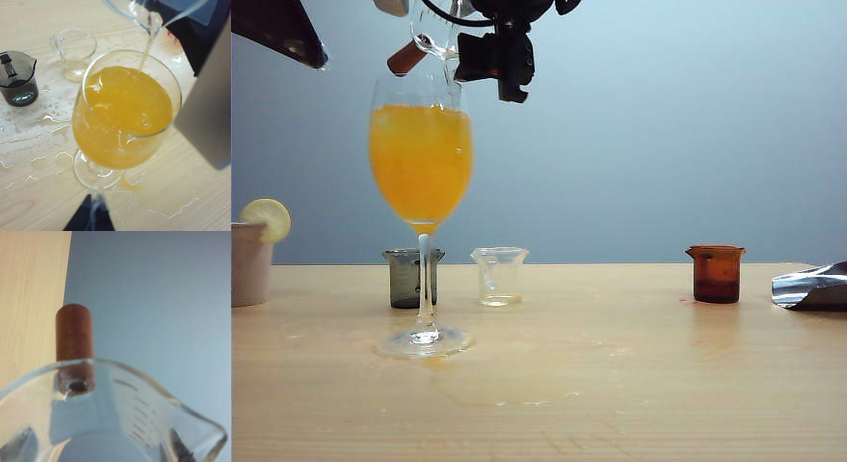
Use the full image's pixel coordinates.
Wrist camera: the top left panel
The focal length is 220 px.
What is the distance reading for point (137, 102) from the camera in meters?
0.158

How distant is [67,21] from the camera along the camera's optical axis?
42.4 centimetres

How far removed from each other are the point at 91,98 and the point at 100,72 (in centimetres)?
2.0

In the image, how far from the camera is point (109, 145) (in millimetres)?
139

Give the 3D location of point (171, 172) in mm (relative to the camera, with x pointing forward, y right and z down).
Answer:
(327, 83, 85)

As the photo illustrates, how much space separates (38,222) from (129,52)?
0.777ft

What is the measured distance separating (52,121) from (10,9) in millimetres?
246

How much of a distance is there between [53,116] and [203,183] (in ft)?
0.812

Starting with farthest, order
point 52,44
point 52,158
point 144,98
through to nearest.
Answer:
point 52,44, point 52,158, point 144,98

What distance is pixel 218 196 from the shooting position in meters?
0.324

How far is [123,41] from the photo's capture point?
425mm

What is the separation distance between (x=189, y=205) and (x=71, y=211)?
0.163 meters

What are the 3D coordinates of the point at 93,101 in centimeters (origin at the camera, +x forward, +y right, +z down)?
(15.1, -1.6, -1.0)

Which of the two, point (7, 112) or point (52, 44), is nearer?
point (7, 112)

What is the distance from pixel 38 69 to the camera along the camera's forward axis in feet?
1.201

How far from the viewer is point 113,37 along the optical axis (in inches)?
16.76

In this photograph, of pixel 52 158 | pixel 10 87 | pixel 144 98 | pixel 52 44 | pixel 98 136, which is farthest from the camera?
pixel 52 44

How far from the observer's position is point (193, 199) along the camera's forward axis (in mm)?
315

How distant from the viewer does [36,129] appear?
1.052 ft

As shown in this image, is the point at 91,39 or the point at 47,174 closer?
the point at 47,174

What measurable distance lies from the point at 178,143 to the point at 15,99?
25.6 cm

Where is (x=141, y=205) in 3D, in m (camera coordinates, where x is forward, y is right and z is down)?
(0.299, 0.035, 0.123)

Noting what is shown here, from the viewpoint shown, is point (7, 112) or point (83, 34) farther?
point (83, 34)
